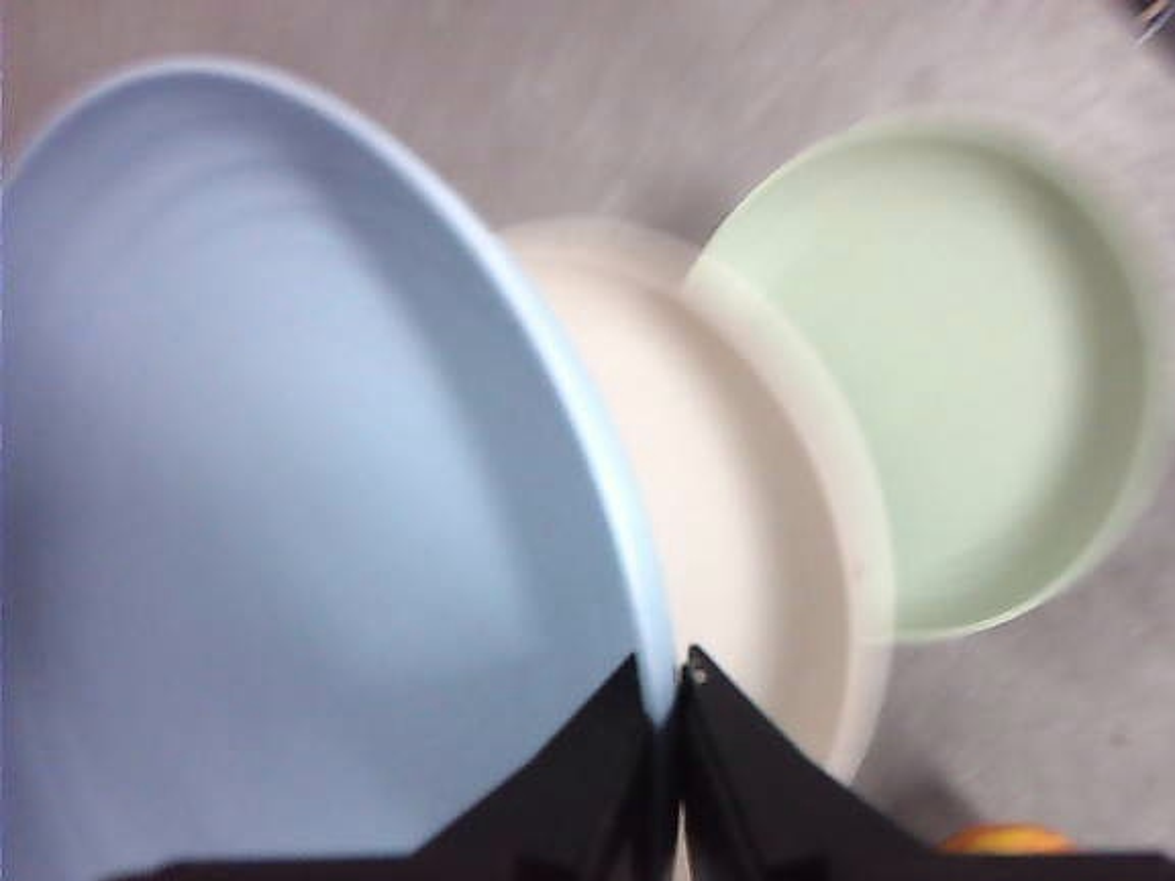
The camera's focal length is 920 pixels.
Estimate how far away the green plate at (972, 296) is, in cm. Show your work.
Actual size ≈ 18.1 cm
Edges: (854, 131), (1082, 570)
Apparent size = √((1082 - 854)² + (570 - 131)²) = 495 px
Depth = focal length × actual size / apparent size = 920 × 18.1 / 495 = 33.6 cm
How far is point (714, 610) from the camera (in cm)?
27.4
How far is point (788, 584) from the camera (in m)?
0.252
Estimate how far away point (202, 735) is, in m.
0.176
